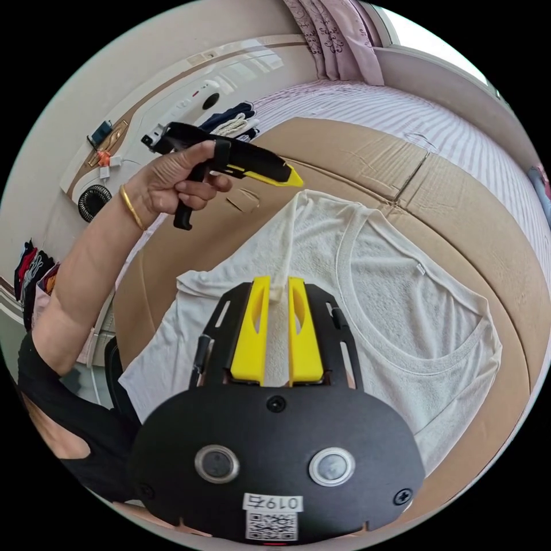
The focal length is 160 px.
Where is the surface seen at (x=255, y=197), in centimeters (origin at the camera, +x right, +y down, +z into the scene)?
(-5.5, -22.5, 39.0)

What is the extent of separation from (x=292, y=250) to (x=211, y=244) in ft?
0.726

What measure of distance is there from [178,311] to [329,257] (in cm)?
34.7

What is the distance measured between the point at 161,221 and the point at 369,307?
79.6cm

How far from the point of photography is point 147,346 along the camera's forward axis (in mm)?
344

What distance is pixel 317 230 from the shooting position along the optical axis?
285mm

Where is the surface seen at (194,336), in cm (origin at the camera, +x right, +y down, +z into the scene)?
(-17.2, 11.2, 30.2)

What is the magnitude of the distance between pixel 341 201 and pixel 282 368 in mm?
320

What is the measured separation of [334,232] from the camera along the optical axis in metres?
0.272

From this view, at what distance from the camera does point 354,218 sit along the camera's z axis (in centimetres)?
25.6

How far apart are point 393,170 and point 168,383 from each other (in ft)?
2.478

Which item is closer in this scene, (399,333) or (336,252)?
(399,333)

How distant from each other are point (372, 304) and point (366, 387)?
0.123 m

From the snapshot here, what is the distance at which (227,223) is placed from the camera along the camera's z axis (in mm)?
391

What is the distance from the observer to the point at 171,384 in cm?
28.8

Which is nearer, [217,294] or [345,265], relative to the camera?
[345,265]

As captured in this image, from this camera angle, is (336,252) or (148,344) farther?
(148,344)

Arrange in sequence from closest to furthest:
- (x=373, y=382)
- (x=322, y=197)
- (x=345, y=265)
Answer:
(x=373, y=382) → (x=345, y=265) → (x=322, y=197)

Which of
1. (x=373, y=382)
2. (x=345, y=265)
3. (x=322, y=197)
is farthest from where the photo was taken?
(x=322, y=197)

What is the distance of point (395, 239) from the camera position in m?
0.229

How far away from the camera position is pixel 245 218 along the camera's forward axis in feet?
1.226

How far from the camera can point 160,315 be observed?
1.219ft

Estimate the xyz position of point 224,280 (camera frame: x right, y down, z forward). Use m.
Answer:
(-0.101, -0.005, 0.306)
